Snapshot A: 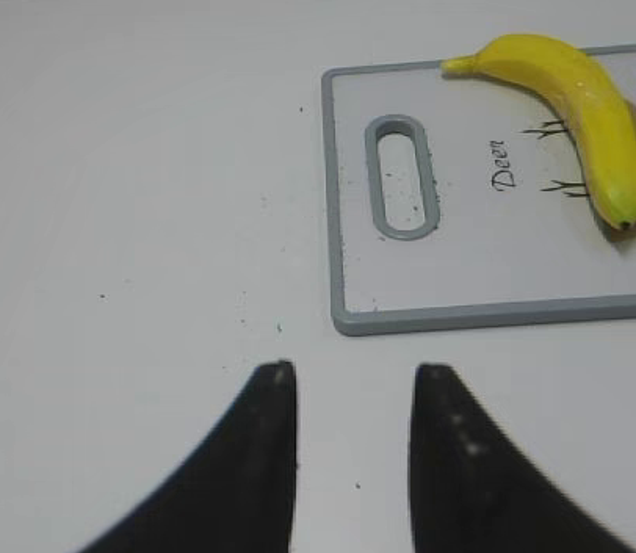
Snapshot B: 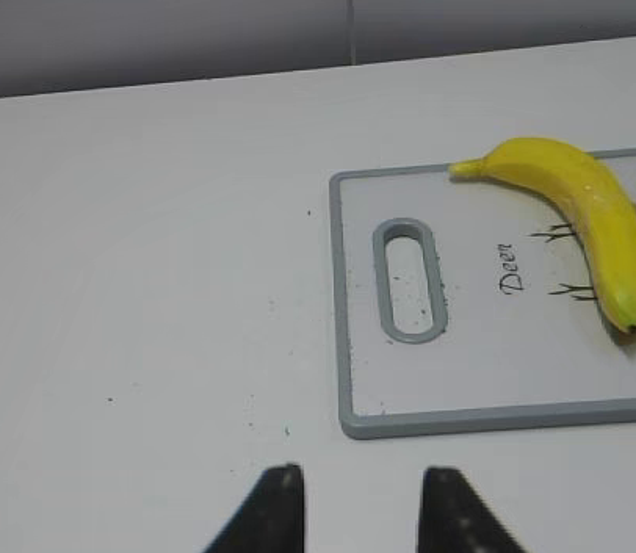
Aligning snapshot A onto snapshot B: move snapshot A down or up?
Down
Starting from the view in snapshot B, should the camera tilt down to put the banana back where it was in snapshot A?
Yes
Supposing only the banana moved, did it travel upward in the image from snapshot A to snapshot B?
No
